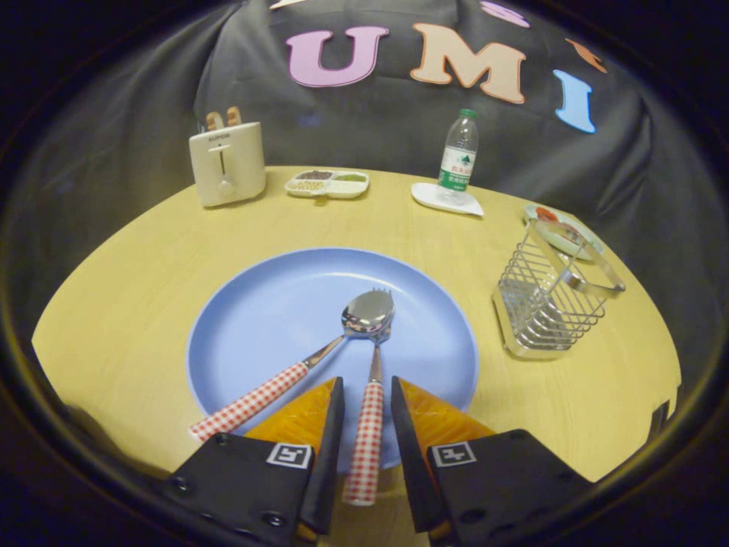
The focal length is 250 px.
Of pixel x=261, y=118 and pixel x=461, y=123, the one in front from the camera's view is pixel x=461, y=123.
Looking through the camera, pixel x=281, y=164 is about sixty-seven centimetres away.
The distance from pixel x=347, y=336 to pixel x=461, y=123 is forty-four centimetres.
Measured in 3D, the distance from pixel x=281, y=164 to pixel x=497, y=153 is sixty-three centimetres.
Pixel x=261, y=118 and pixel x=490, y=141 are sixty-six centimetres apart.
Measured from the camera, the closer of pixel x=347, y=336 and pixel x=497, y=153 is pixel x=347, y=336.
